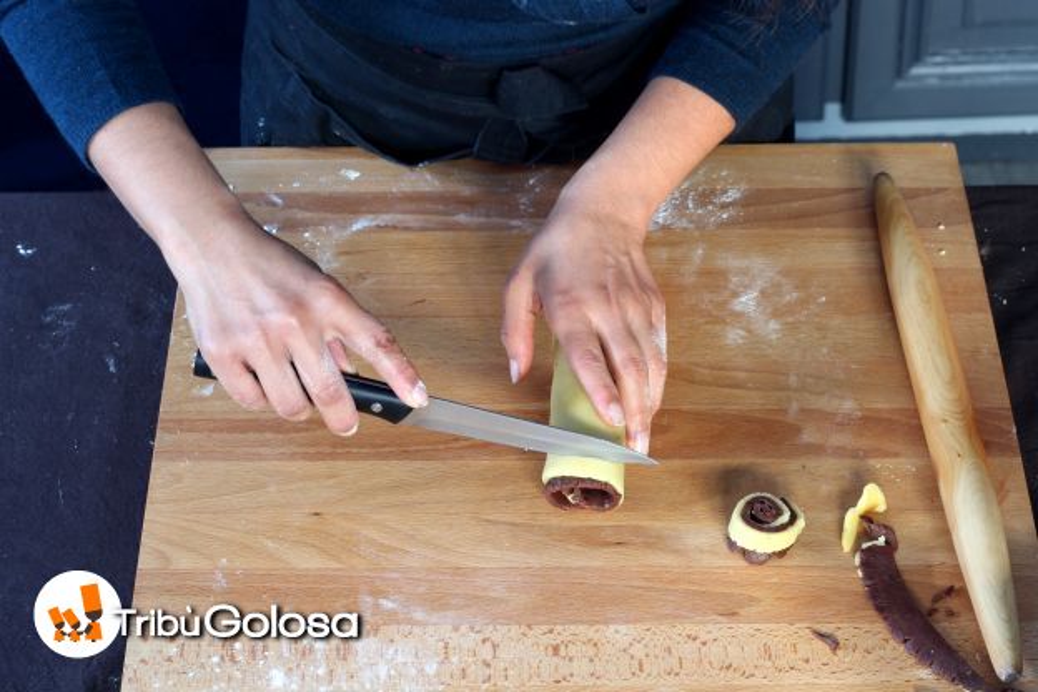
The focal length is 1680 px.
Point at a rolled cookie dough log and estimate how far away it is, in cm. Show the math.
Location: (574, 468)
Edges: (561, 351), (591, 508)
Apparent size = √((591 − 561)² + (508 − 351)²) = 160 px
Physical size ≈ 9.2 cm
Depth = focal length × physical size ÷ apparent size = 1680 × 9.2 ÷ 160 = 96.6 cm
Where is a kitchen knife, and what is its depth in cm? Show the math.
Location: (473, 423)
Edges: (197, 360), (656, 463)
Apparent size = √((656 − 197)² + (463 − 360)²) = 470 px
Physical size ≈ 27.0 cm
Depth = focal length × physical size ÷ apparent size = 1680 × 27.0 ÷ 470 = 96.5 cm
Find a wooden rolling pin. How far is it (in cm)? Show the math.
Location: (950, 428)
Edges: (880, 173), (1015, 677)
Apparent size = √((1015 − 880)² + (677 − 173)²) = 522 px
Physical size ≈ 30.4 cm
Depth = focal length × physical size ÷ apparent size = 1680 × 30.4 ÷ 522 = 97.8 cm
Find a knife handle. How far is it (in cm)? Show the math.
Location: (358, 390)
Edges: (195, 363), (413, 410)
Apparent size = √((413 − 195)² + (410 − 363)²) = 223 px
Physical size ≈ 12.6 cm
Depth = focal length × physical size ÷ apparent size = 1680 × 12.6 ÷ 223 = 94.9 cm
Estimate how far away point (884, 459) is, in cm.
99.6
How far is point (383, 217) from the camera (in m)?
1.113
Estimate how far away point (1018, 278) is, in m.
1.293
